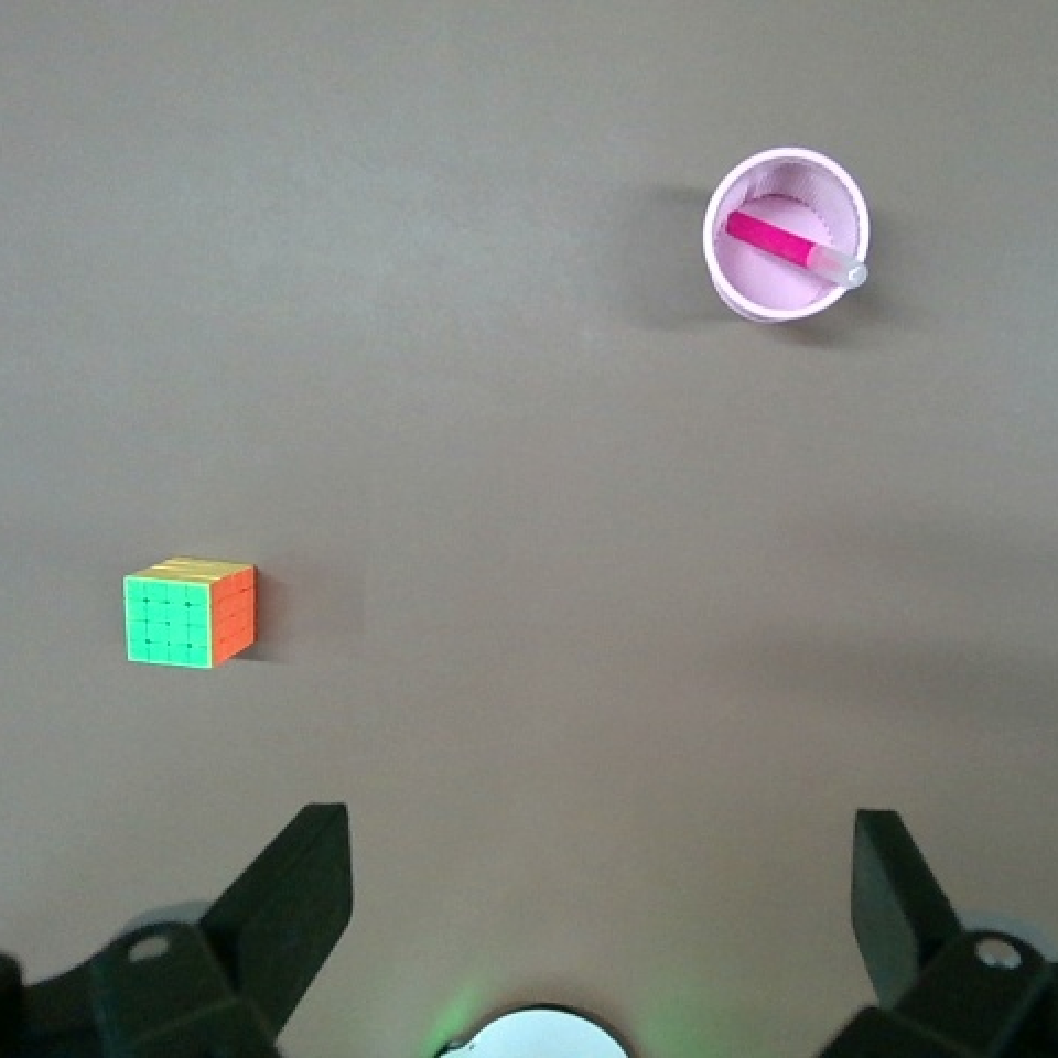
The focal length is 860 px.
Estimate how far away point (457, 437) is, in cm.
59.5
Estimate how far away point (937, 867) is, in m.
0.635
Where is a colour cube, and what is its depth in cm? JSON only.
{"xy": [190, 607], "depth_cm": 57.2}
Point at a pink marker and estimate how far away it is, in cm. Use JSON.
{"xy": [759, 232], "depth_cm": 51.6}
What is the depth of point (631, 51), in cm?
54.1
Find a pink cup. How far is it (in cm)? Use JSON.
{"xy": [796, 188], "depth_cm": 52.0}
